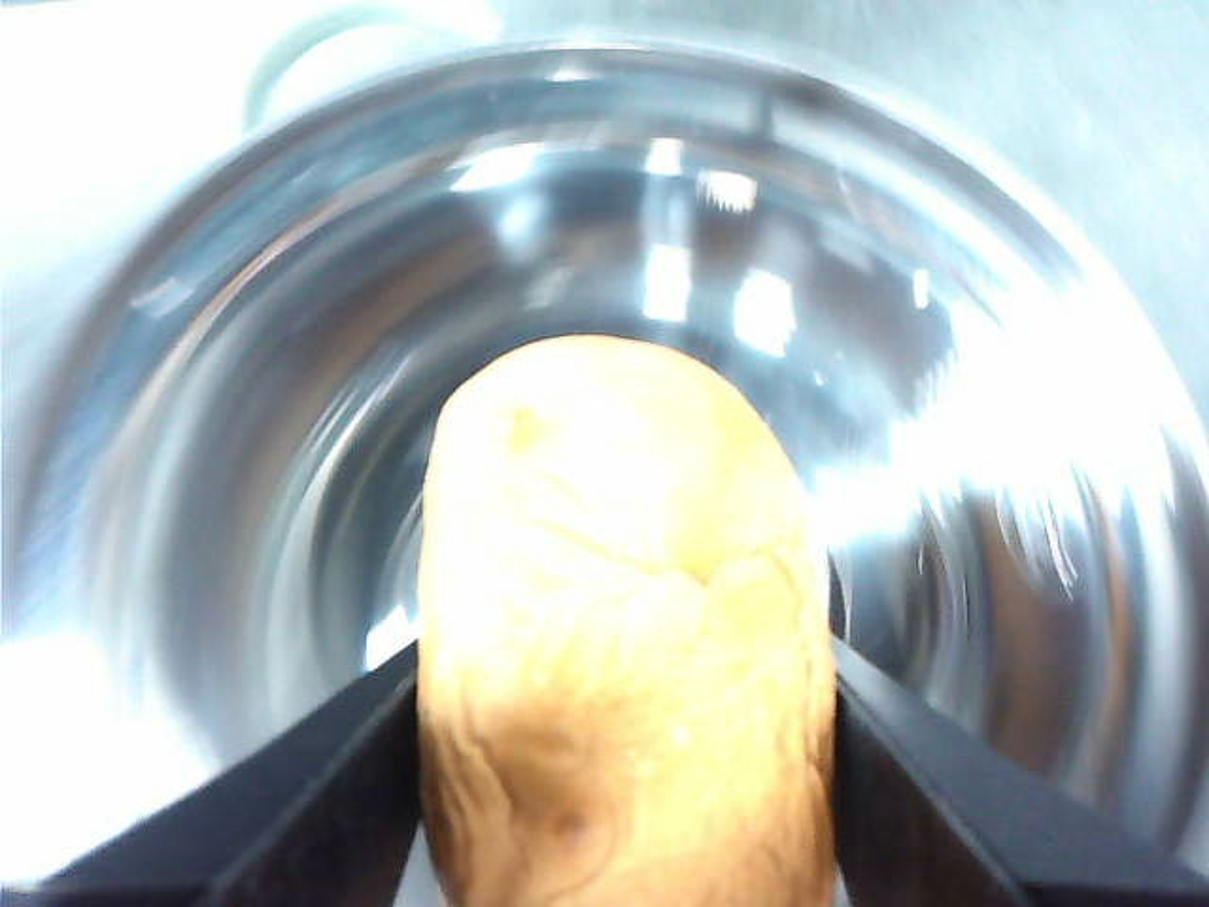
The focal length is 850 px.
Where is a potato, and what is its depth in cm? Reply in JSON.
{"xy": [628, 671], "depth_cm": 9.2}
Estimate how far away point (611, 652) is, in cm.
9.2
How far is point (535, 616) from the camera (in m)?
0.095
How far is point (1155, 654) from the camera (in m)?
0.164
